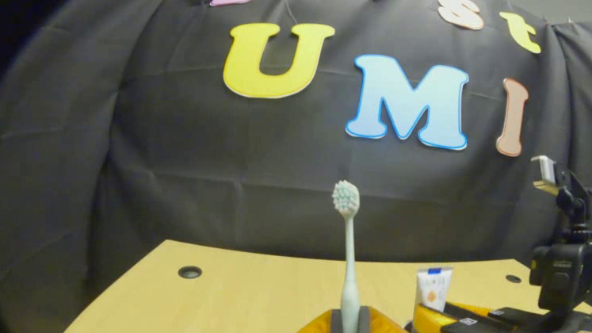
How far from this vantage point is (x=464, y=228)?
775mm

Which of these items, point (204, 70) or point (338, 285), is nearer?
point (338, 285)

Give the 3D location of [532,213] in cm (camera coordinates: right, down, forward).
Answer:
(102.3, 19.6, 72.9)

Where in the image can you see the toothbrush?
(347, 258)

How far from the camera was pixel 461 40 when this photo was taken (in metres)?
0.78

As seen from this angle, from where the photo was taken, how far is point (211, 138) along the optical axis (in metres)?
0.83

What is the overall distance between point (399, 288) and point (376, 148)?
505mm

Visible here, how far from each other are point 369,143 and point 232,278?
0.62 m

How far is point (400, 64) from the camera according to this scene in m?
0.81

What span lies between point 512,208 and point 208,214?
1.19 metres

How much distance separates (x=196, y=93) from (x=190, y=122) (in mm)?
118

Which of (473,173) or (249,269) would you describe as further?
(473,173)

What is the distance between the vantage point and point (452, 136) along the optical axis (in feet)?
2.57

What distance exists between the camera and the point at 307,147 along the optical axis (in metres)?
0.82

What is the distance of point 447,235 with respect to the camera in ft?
2.56

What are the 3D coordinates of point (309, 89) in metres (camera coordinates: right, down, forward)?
(0.035, -0.295, 0.826)

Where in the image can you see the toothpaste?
(433,288)

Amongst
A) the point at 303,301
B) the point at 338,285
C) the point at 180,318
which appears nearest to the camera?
the point at 180,318

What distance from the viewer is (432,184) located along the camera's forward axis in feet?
2.60
